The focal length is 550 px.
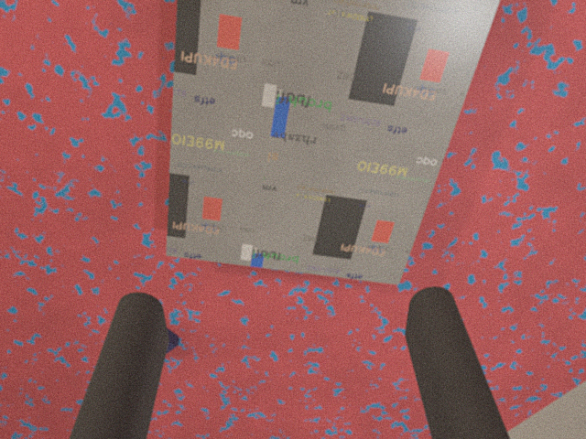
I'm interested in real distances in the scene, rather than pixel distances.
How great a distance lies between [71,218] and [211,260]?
0.11 m

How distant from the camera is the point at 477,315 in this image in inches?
17.93

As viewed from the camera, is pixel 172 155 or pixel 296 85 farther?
pixel 172 155

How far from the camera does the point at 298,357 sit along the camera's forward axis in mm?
483

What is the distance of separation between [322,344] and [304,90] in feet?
0.80

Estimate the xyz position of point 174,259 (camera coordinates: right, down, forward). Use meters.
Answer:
(-0.091, 0.031, 0.422)

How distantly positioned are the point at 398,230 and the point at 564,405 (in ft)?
4.68

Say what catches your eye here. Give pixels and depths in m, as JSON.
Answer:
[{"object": "book", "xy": [314, 128], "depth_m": 0.329}]

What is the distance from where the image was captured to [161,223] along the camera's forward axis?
40.3 cm

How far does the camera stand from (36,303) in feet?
1.47

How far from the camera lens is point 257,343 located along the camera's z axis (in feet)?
1.55

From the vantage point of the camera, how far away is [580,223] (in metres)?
0.40

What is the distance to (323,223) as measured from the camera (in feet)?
1.21

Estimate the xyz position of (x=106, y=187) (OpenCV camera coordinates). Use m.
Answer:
(-0.131, -0.022, 0.386)

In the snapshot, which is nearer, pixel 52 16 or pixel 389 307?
pixel 52 16

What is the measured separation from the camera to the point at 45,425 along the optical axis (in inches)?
21.12

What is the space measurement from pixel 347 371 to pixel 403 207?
0.20 metres
